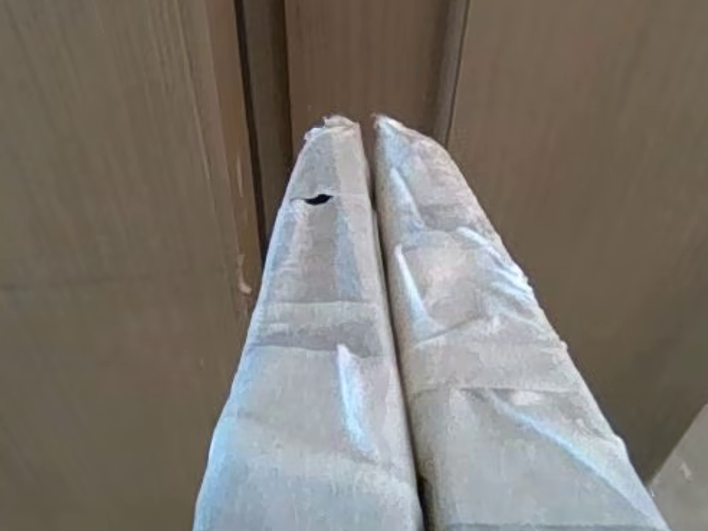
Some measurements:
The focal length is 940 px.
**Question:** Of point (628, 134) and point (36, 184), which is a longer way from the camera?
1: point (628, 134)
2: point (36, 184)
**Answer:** 1: point (628, 134)

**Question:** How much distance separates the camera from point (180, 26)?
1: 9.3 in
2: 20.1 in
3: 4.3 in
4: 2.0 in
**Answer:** 1: 9.3 in

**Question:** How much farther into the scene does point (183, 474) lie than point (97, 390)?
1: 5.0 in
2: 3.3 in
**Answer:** 2: 3.3 in

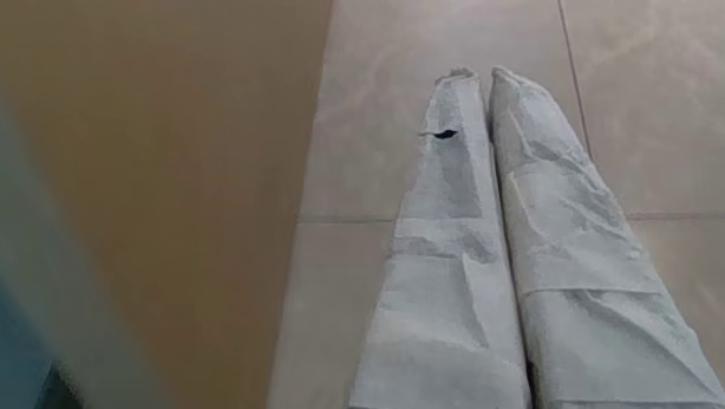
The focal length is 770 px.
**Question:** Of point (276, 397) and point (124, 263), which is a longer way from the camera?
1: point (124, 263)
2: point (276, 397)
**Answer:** 2: point (276, 397)

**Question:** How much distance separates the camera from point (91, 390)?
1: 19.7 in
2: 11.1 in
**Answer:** 1: 19.7 in

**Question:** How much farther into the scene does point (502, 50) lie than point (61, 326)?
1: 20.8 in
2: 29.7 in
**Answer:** 2: 29.7 in

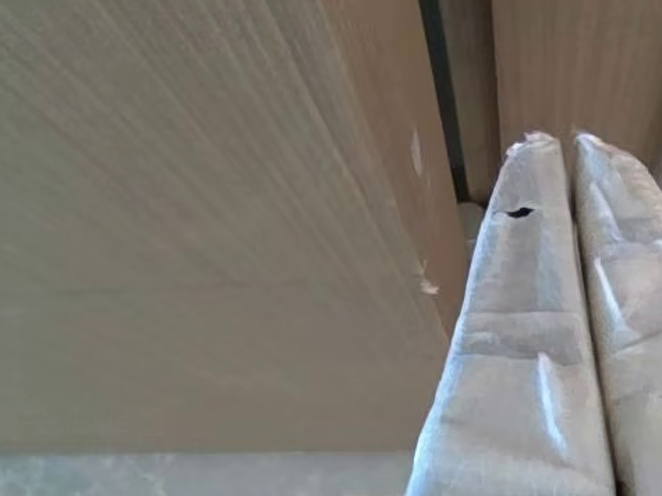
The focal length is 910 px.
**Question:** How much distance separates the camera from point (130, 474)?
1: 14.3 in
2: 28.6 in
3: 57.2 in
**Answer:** 2: 28.6 in

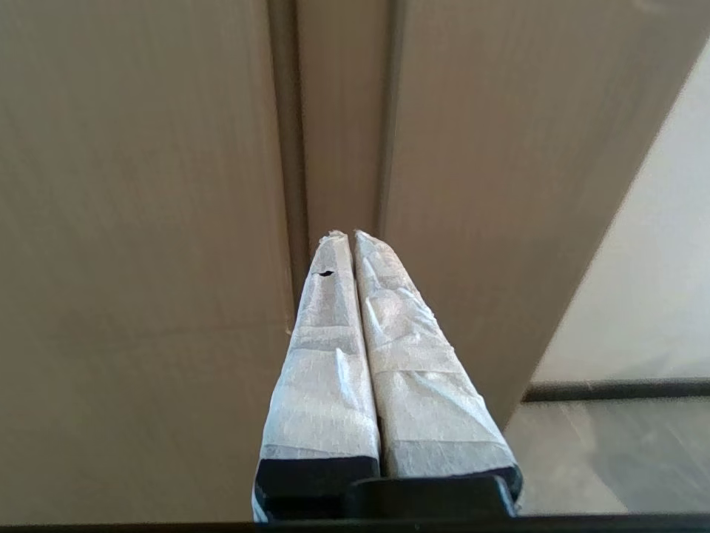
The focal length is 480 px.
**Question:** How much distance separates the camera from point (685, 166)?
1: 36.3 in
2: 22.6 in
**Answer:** 2: 22.6 in

